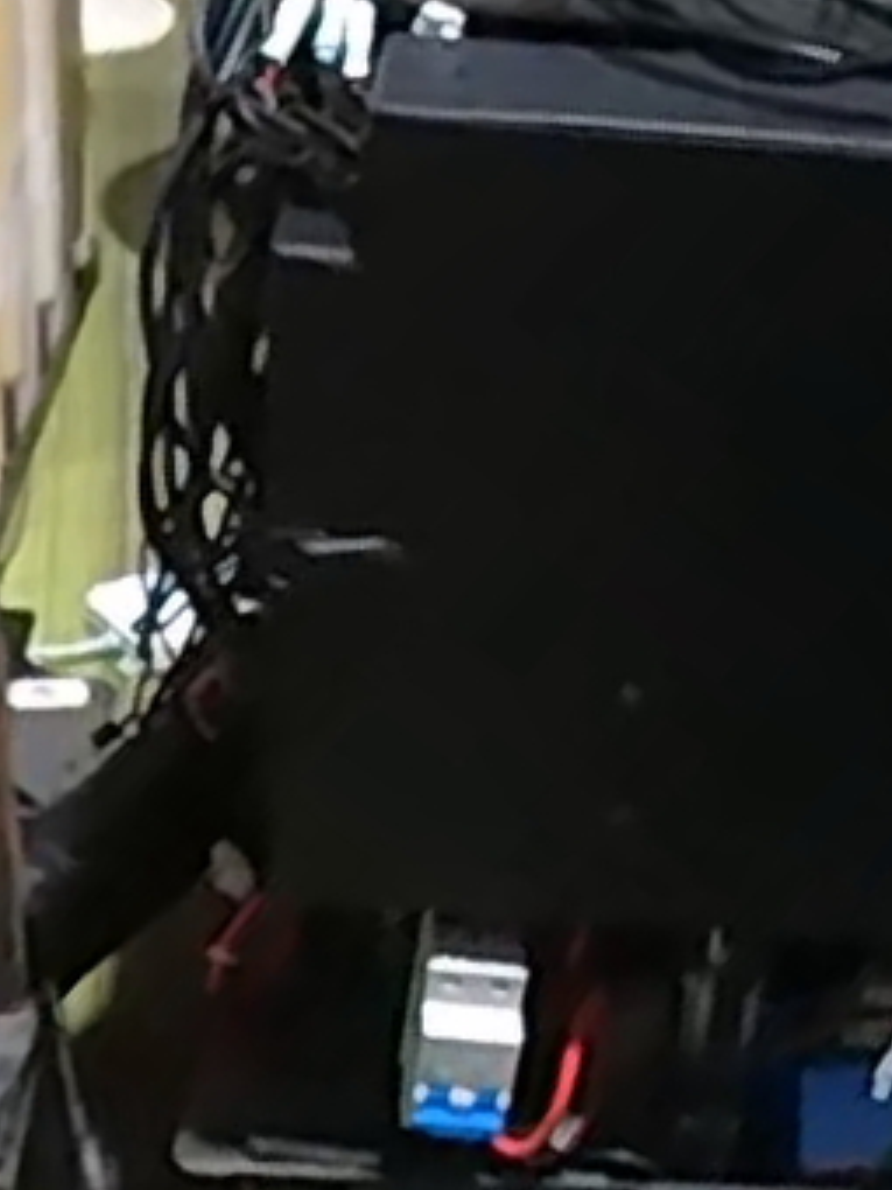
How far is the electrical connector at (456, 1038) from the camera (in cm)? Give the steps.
Edges: (479, 946), (444, 1144)
Physical size ≈ 7.3 cm
Size in pixels = √((479 - 444)² + (1144 - 946)²) = 201 px
Focal length ≈ 2080 px
Distance from the camera = focal length · physical size / size in pixels = 2080 · 7.3 / 201 = 75.5 cm
